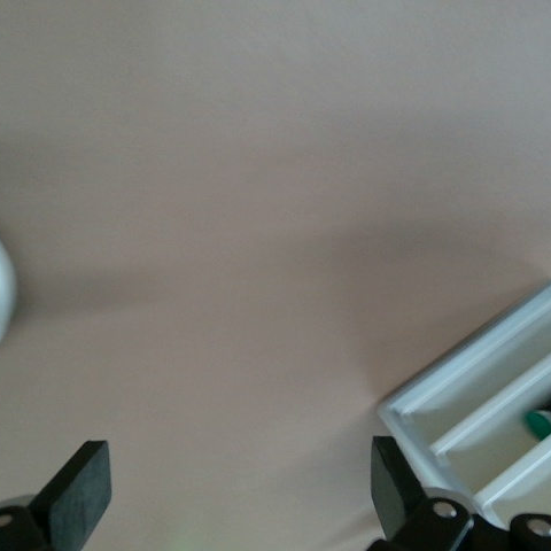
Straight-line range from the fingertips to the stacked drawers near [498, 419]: 41.8cm.
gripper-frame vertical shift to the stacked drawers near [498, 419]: Down 11.7cm.
